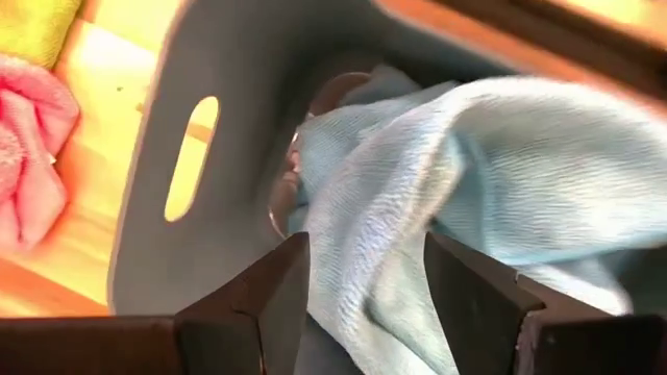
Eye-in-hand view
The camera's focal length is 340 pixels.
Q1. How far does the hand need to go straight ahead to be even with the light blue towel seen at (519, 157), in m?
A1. 0.037

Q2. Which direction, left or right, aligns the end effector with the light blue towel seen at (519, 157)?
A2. right

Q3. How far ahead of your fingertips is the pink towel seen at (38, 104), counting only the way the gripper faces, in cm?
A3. 15.0

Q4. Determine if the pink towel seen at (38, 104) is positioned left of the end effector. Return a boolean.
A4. true

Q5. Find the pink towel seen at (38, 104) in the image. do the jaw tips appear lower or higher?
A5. lower

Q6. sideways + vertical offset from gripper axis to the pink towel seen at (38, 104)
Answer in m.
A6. left: 0.229, then up: 0.027

